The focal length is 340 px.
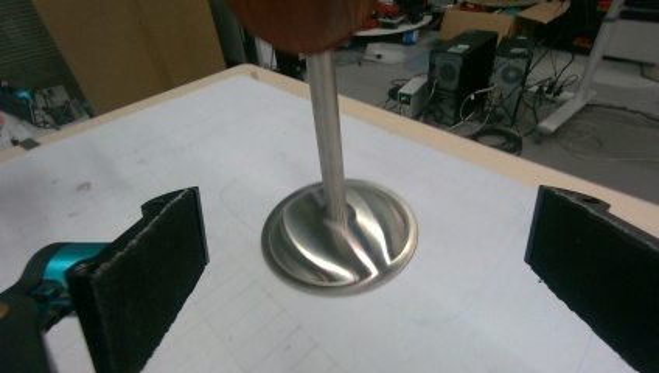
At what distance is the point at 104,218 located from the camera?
0.374 meters

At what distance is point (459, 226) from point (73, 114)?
242.2cm

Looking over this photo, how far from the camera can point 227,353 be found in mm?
241

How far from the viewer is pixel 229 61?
2481mm

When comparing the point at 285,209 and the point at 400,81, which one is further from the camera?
the point at 400,81

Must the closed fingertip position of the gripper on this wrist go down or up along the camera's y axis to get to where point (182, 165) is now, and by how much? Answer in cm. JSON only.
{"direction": "up", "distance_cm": 3.3}

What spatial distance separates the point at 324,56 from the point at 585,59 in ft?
9.106

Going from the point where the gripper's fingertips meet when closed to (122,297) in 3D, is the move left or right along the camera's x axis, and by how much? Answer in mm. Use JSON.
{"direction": "left", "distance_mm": 45}

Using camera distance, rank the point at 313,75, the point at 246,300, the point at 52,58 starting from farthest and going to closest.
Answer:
the point at 52,58
the point at 246,300
the point at 313,75

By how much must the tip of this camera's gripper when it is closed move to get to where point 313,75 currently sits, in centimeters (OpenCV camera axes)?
(-2.0, -8.1, 11.5)

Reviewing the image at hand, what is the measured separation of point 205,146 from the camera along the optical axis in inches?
18.81

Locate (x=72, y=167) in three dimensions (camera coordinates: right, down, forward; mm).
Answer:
(-361, -26, 471)

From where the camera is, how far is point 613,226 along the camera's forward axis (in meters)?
0.067

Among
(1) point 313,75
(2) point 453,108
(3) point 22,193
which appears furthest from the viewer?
(2) point 453,108

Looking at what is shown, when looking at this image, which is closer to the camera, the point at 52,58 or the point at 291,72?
the point at 291,72

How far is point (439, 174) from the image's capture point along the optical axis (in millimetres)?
377

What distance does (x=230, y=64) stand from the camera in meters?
2.483

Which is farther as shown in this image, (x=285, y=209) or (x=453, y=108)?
(x=453, y=108)

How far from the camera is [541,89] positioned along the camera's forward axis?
1.824m

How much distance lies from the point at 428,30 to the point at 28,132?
3.102m

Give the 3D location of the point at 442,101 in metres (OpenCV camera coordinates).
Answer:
(0.565, -0.421, 1.688)

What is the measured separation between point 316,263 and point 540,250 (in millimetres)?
220

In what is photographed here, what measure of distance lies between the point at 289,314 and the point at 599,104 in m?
2.105

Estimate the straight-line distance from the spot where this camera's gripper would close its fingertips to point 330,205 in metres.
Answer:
0.190

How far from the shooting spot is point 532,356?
0.721 ft

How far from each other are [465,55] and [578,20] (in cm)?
145.1

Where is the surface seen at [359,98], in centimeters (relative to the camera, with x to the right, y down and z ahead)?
(19.2, -54.9, 212.6)
